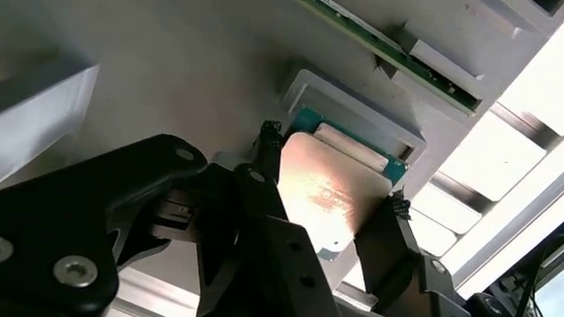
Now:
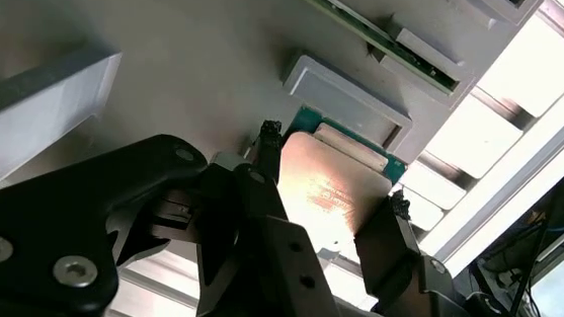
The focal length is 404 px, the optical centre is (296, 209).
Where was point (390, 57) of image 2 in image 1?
[402, 72]
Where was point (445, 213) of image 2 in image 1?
[458, 237]
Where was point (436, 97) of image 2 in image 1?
[453, 116]
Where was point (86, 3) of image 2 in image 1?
[57, 10]
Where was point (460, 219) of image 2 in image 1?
[475, 243]
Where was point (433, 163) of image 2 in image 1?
[447, 185]
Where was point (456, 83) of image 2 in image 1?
[477, 102]
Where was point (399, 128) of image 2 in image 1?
[411, 149]
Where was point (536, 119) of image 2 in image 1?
[561, 137]
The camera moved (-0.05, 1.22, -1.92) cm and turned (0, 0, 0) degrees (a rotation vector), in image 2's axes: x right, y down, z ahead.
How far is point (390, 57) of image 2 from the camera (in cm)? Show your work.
Same point in image 1: (402, 72)
Lens distortion: small
Corrected for the turn = (402, 72) rotated by (0, 0, 0) degrees = (402, 72)
Shift in y = 72 − 57 = 15 px
Pixels from centre = 72 − 209 = -137 px
Depth = (focal length × move down − pixels from centre × move ahead) ÷ shift = (404 × 1.22 − (-137) × (-1.92)) ÷ 15 = (492.88 − 263.04) ÷ 15 = 229.84 ÷ 15 = 15.3 cm
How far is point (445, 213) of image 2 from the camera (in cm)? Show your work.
Same point in image 1: (458, 237)
Lens distortion: small
Corrected for the turn = (458, 237) rotated by (0, 0, 0) degrees = (458, 237)
Shift in y = 237 − 213 = 24 px
Pixels from centre = 237 − 209 = 28 px
Depth = (focal length × move down − pixels from centre × move ahead) ÷ shift = (404 × 1.22 − 28 × (-1.92)) ÷ 24 = (492.88 − (-53.76)) ÷ 24 = 546.64 ÷ 24 = 22.8 cm
